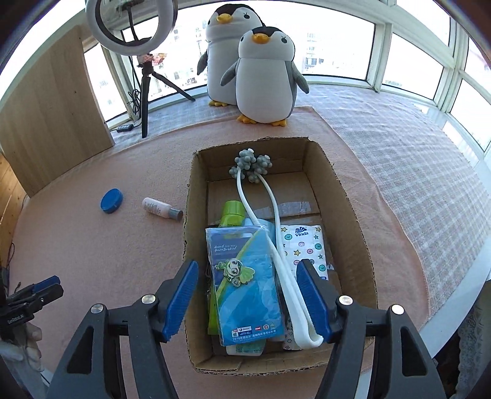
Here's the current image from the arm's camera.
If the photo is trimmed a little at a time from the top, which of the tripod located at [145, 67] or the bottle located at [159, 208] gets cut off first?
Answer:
the tripod
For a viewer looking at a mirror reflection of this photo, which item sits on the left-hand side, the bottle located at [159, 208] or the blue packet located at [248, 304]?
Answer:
the blue packet
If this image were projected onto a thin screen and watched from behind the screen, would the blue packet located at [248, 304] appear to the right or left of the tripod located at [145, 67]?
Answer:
left
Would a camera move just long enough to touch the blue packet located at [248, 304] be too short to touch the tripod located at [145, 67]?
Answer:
yes
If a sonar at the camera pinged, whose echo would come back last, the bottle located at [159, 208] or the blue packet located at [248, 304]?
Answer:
the bottle
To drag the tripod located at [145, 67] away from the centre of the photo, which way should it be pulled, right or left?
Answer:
left
